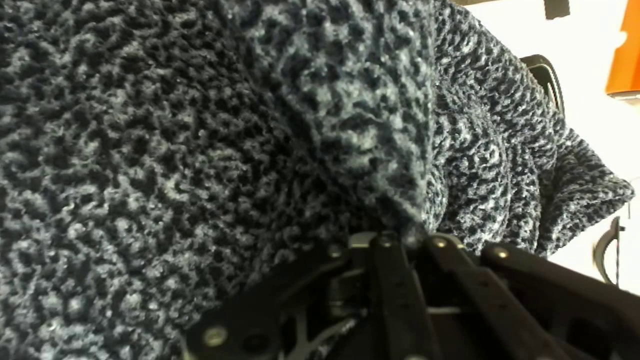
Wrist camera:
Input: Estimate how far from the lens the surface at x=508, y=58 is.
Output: 34.4 cm
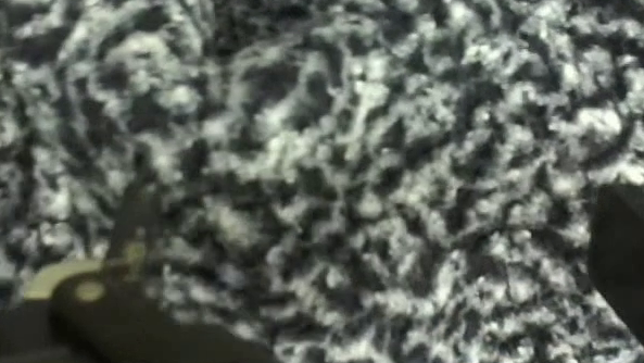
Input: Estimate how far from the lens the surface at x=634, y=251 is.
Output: 15.1 cm
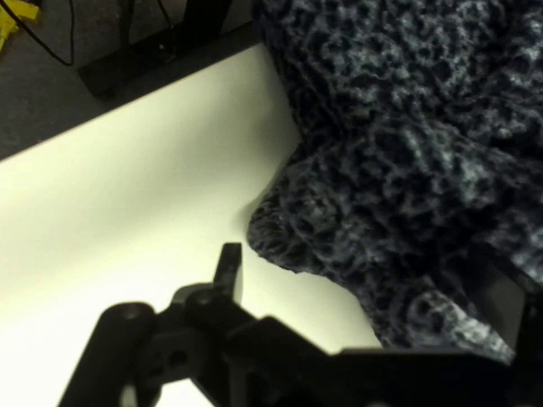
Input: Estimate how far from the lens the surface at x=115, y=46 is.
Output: 104.1 cm
